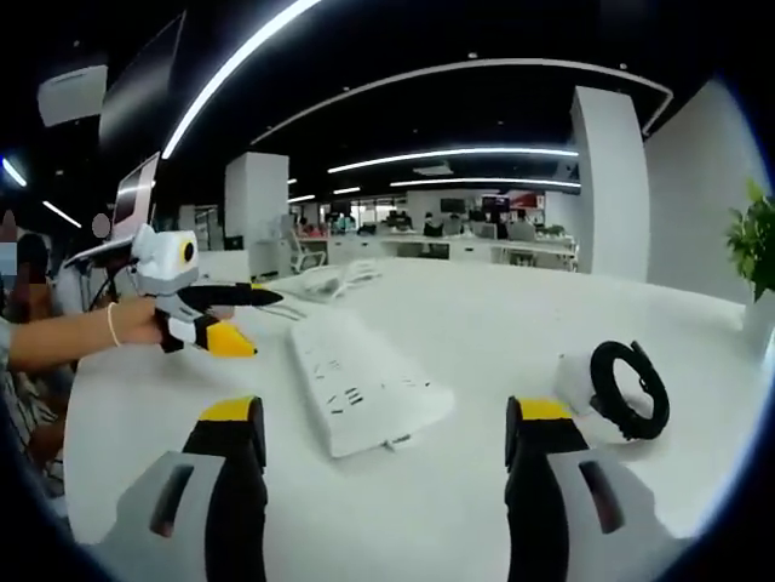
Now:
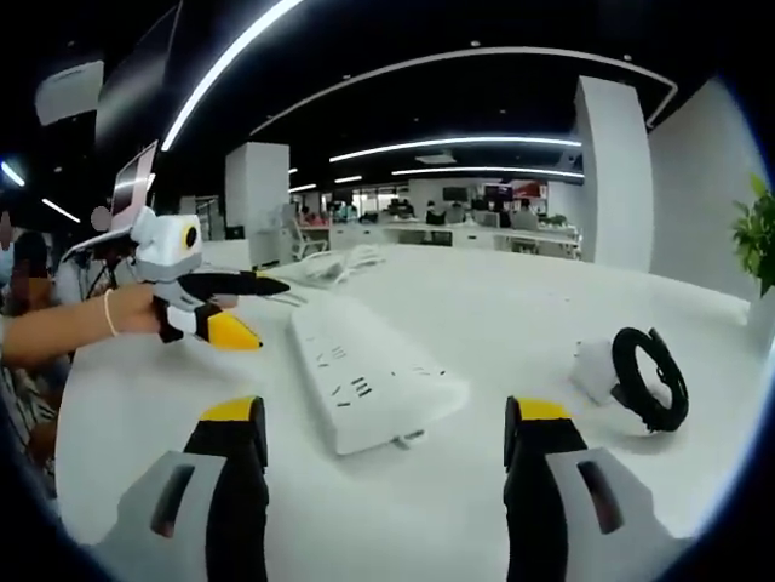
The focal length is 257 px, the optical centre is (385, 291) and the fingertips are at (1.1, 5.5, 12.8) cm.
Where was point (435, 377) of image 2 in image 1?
[421, 388]
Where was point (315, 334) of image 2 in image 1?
[313, 347]
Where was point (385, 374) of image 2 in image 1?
[376, 385]
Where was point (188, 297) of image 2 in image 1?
[187, 309]
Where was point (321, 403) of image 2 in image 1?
[319, 412]
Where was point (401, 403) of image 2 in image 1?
[391, 411]
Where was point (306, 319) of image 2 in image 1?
[305, 333]
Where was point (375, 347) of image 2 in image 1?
[368, 360]
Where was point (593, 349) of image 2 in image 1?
[575, 362]
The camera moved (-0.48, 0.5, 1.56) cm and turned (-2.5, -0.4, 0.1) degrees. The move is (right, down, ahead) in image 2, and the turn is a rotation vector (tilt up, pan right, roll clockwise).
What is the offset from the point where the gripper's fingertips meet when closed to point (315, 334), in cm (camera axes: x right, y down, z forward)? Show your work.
Same point in image 1: (313, 347)
Lens distortion: small
Without the rotation = (313, 347) rotated by (2.5, 0.4, -0.1) degrees = (316, 335)
Disparity in x = 316 - 315 = 1 px, too small to triangulate
Estimated depth ≈ 23.6 cm
Right of the camera ≈ -6.6 cm
Down from the camera ≈ 4.1 cm
From the fingertips = (right, down, depth) - fingertips = (-6.6, 4.1, 23.6) - (1.1, 5.5, 12.8) = (-7.7, -1.4, 10.8) cm
Between the fingers? no
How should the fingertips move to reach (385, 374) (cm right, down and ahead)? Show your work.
Same point in image 1: (376, 385)
Lens distortion: small
Without the rotation = (376, 385) rotated by (2.5, 0.4, -0.1) degrees = (378, 372)
Disparity in x = 378 - 385 = -7 px, too small to triangulate
Estimated depth ≈ 16.3 cm
Right of the camera = (x - centre x) × depth / focal length = (385 - 385) × 16.3 / 257 = 0.0 cm
Down from the camera = (y - centre y) × depth / focal length = (374 - 291) × 16.3 / 257 = 5.3 cm
From the fingertips = (right, down, depth) - fingertips = (0.0, 5.3, 16.3) - (1.1, 5.5, 12.8) = (-1.1, -0.2, 3.5) cm
Between the fingers? no
